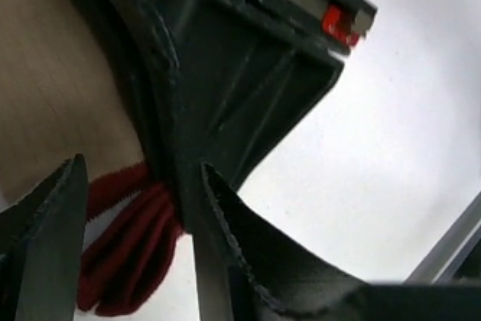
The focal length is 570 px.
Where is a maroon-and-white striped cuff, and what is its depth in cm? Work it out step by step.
Location: (126, 252)
Edge pixels: (123, 316), (142, 162)
Apparent size = sqrt((142 - 123)^2 + (316 - 162)^2) = 155 px
Real size: about 5.3 cm
Depth = focal length * real size / apparent size = 570 * 5.3 / 155 = 19.5 cm
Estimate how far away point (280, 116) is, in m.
0.192
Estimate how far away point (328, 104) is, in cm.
30.2
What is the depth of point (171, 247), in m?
0.199
